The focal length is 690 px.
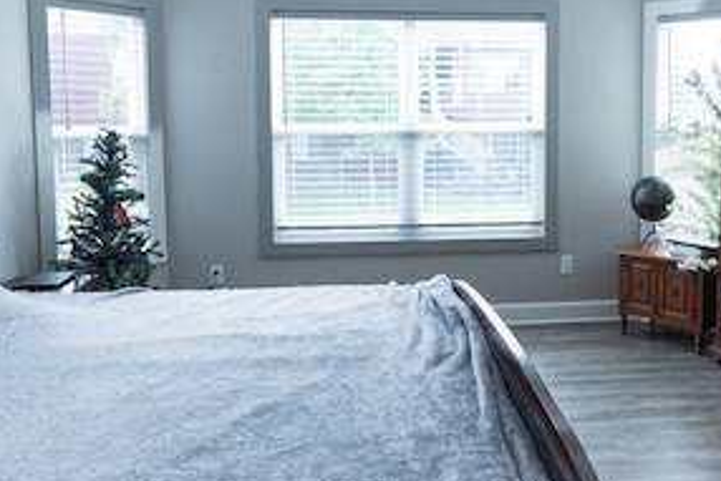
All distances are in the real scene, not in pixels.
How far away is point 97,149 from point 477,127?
86.7 inches

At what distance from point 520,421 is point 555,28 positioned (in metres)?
3.32

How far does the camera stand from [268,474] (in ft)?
4.29

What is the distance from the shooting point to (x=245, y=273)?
14.6ft

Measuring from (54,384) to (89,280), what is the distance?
1.79 metres

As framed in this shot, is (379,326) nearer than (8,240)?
Yes

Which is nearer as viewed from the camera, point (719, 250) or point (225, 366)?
point (225, 366)

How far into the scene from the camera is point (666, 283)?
3.97 m

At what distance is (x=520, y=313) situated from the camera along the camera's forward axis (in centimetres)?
451

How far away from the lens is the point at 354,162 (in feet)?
14.4

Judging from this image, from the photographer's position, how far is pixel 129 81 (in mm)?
4156

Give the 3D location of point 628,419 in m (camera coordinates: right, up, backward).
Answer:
(1.22, -0.80, -3.07)

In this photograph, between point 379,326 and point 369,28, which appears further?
point 369,28

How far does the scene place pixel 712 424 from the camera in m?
2.98

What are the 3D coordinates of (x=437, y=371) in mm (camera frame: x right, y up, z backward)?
(202, -325, -1767)

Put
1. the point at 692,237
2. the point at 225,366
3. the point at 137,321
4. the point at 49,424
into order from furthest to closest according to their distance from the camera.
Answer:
the point at 692,237 → the point at 137,321 → the point at 225,366 → the point at 49,424

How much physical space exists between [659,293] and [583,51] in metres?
1.59

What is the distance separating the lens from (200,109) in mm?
4308

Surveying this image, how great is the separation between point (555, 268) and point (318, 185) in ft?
5.36

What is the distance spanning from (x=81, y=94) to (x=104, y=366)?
2.45 meters

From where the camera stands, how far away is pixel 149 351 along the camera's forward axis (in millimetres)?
2053

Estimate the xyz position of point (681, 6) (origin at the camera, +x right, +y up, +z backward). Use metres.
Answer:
(2.02, 1.47, -4.04)

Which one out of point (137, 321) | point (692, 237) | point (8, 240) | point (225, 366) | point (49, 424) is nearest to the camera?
point (49, 424)
